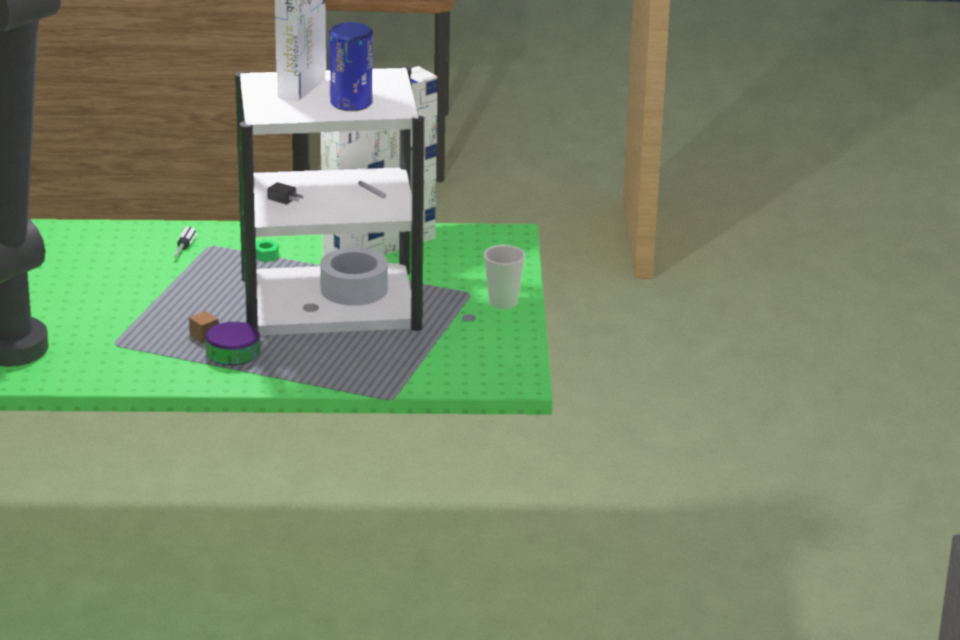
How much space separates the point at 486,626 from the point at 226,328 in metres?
0.813

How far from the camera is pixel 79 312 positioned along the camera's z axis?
3879 mm

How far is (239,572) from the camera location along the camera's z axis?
14.343 feet

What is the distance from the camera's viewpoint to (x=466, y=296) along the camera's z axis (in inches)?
155.40

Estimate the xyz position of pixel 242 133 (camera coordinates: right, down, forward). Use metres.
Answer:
(-0.355, -0.279, 3.642)

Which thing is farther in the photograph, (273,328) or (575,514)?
(575,514)

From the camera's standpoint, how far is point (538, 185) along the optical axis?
18.949 ft

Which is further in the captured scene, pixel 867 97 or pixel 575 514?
pixel 867 97

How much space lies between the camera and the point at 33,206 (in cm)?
534.4

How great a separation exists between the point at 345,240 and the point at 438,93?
1.719m

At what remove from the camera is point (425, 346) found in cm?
380.2

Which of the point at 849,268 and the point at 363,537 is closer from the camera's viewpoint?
the point at 363,537

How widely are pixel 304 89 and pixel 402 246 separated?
373mm

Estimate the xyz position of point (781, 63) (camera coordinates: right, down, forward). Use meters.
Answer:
(0.798, -0.679, 6.446)

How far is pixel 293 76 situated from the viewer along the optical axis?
3.700m

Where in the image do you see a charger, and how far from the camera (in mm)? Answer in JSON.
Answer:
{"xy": [283, 193], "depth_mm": 3786}

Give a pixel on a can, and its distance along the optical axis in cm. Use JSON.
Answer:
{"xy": [232, 343], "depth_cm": 372.8}

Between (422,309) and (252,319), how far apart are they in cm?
26.7

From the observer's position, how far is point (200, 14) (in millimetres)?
5131
